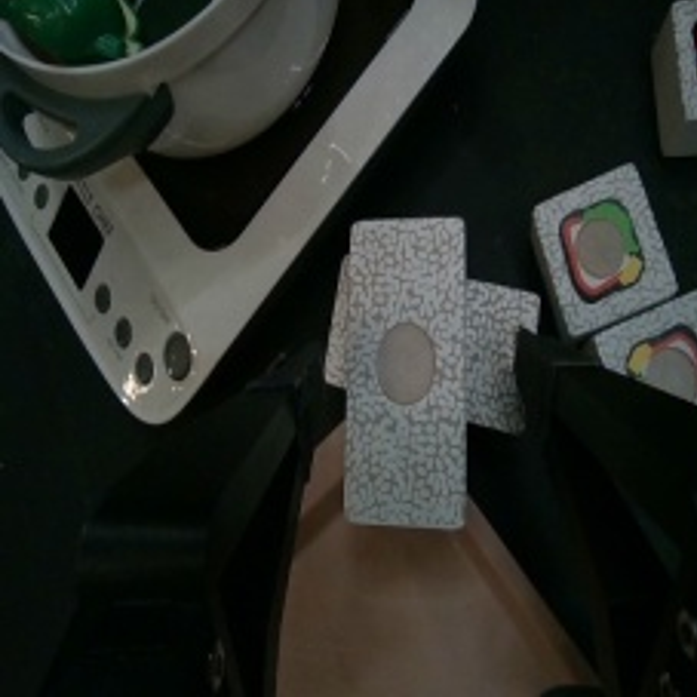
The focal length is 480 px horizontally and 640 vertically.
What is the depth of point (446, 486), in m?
0.147
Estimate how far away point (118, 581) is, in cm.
7.0
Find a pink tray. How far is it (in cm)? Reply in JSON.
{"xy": [428, 603], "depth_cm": 16.8}
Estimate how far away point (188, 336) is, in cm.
18.3
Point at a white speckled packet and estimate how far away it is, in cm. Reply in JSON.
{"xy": [409, 373], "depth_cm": 15.4}
